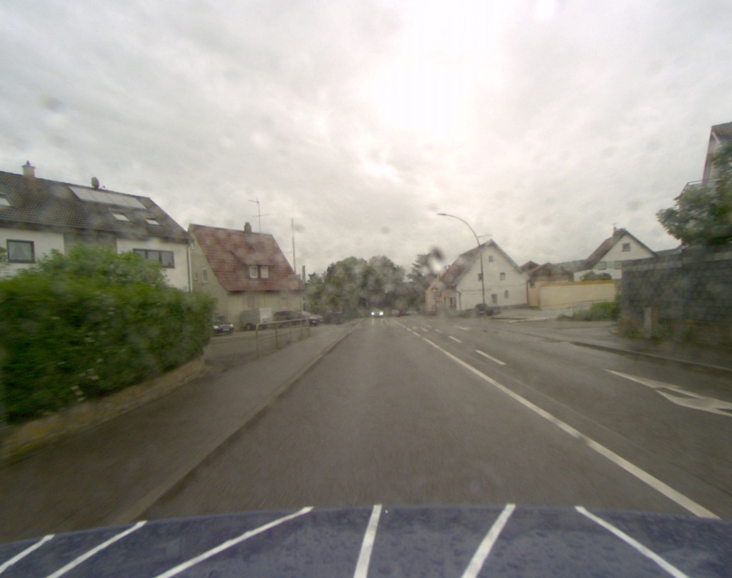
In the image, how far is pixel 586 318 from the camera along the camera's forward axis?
25945mm

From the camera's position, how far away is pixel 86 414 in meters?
4.84

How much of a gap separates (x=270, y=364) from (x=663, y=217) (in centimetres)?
1389

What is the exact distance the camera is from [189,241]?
3060 centimetres

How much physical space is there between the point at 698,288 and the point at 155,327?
1320 cm

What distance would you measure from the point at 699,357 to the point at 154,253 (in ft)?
102

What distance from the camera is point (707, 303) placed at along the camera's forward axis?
10.3m

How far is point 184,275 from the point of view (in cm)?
3040

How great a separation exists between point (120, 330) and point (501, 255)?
5482 centimetres

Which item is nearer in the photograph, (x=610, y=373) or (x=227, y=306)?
(x=610, y=373)

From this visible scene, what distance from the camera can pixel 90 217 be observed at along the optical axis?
2650cm

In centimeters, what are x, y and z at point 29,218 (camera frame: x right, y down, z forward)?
(-1902, -394, 2322)

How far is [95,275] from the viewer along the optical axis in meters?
7.39

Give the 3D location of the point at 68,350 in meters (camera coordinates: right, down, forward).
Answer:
(-3.26, 0.69, 4.41)

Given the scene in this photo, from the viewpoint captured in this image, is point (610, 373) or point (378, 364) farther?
point (378, 364)

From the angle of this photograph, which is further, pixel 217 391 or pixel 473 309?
pixel 473 309

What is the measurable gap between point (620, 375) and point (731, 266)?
4376mm

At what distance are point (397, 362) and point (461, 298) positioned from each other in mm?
45594

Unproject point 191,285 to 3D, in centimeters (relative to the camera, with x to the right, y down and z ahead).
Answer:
(-1334, -20, 3078)

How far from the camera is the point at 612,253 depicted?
181 ft

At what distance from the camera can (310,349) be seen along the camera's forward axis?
568 inches

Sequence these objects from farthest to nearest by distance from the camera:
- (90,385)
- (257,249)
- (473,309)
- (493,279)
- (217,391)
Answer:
(493,279)
(473,309)
(257,249)
(217,391)
(90,385)

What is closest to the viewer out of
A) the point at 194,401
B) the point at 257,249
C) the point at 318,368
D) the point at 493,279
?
the point at 194,401
